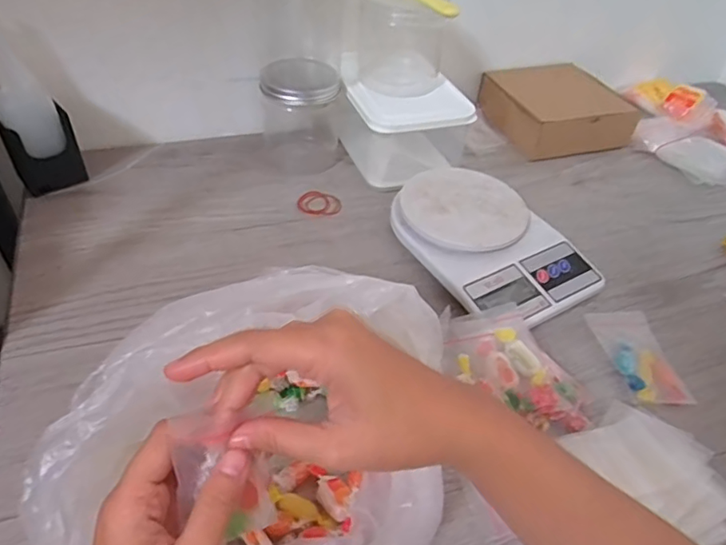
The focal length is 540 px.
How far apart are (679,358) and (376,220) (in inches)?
12.45

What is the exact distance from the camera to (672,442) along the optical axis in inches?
15.44

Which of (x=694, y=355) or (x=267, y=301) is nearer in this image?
(x=267, y=301)

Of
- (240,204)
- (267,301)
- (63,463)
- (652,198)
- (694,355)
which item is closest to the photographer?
(63,463)

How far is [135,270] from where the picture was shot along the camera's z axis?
0.51 metres

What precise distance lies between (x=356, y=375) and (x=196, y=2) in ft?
1.81

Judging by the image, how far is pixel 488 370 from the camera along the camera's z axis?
0.41m

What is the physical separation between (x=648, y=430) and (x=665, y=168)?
1.379 ft

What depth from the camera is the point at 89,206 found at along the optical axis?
1.895 feet

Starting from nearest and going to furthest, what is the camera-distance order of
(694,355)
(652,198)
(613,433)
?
(613,433)
(694,355)
(652,198)

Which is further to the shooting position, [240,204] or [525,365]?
[240,204]

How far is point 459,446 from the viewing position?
0.24 metres

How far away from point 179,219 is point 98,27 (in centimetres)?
23.7

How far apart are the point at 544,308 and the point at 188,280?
1.077 ft

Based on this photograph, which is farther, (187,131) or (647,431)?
(187,131)

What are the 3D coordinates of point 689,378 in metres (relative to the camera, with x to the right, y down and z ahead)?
(0.280, 0.091, 0.454)

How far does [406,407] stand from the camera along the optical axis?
0.23 m

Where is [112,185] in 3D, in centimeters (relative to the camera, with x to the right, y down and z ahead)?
(-28.0, -9.7, 60.9)

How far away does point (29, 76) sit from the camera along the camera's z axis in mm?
583

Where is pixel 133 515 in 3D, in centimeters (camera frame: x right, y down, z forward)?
(-9.6, 10.1, 22.7)

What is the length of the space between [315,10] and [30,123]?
31.7 centimetres

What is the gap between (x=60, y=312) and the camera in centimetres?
46.5

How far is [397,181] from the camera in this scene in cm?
61.4
